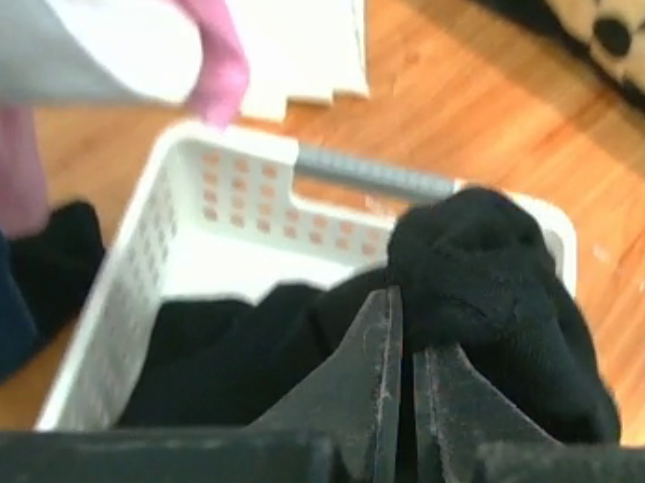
Say how far the cloth located at (485, 280) is from the spot at pixel (291, 88). about 370 mm
Which of the two, the cloth located at (485, 280) or the spot at pixel (137, 148), is further from the camera? the spot at pixel (137, 148)
Which is farther from the spot the photo was taken from, the spot at pixel (254, 178) or the spot at pixel (291, 88)? the spot at pixel (291, 88)
Find how much deeper the spot at pixel (146, 135) is than the spot at pixel (40, 64) in this image. about 293 mm
From the camera, how far is the spot at pixel (116, 148)? about 450 mm
What's the distance to the spot at pixel (75, 276) from the camera position? about 382 mm
The spot at pixel (40, 64) and the spot at pixel (137, 148): distance? about 292 mm
